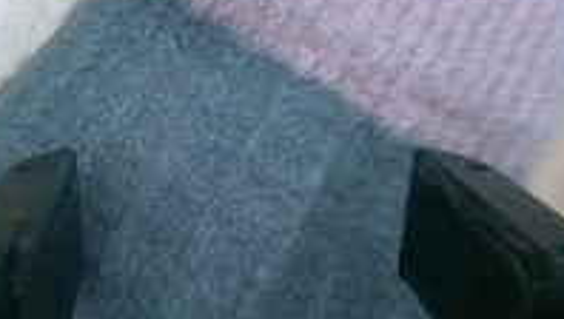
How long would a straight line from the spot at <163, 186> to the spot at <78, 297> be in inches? The distance is about 0.9 inches.
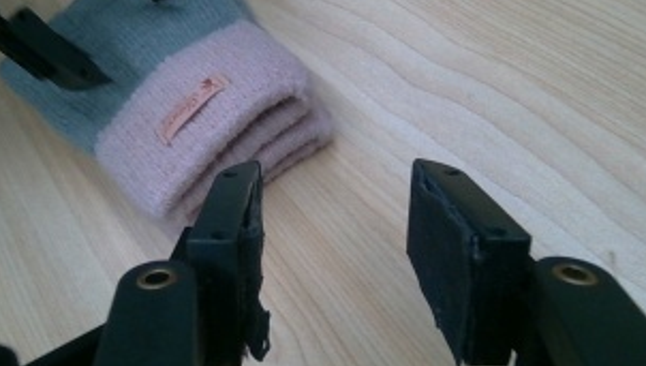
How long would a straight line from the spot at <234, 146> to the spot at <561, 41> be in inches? The distance is about 5.5 inches.
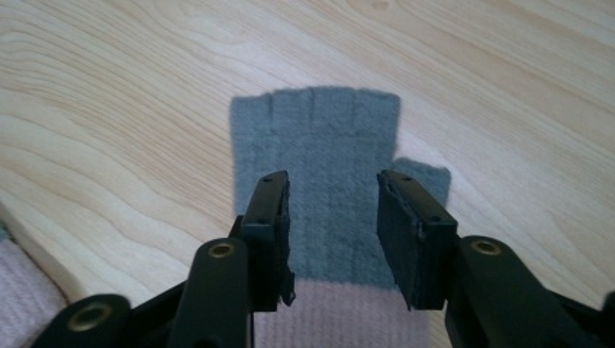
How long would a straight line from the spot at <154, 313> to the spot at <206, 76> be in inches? The distance is about 6.0 inches.
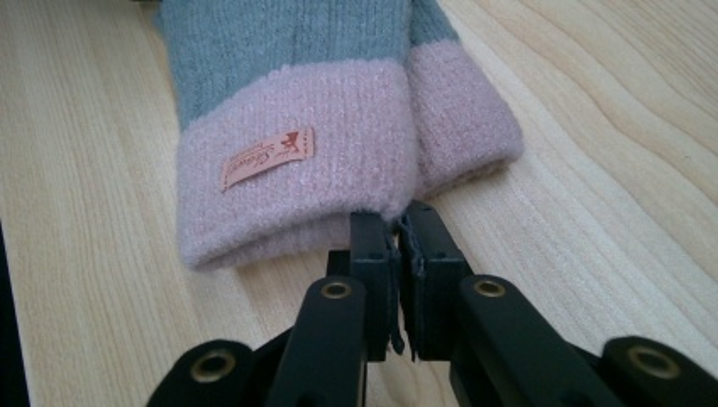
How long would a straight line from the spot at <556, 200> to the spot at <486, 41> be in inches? The distance is about 2.8 inches.
